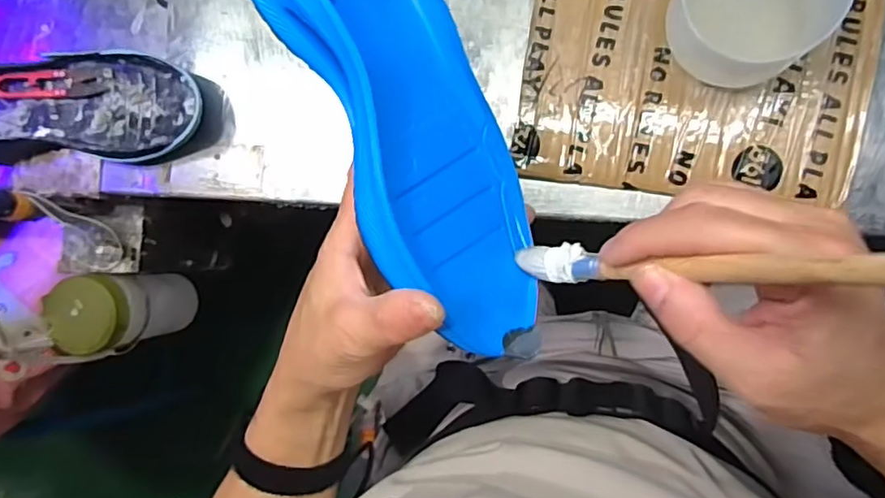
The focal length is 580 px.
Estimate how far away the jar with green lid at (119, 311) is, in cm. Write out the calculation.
Edge pixels: (42, 322), (198, 301)
True span: about 16.2 cm
Apparent span = sqrt((198 - 42)^2 + (322 - 301)^2) = 157 px
Distance from the camera = focal length * true span / apparent span = 580 * 16.2 / 157 = 59.8 cm
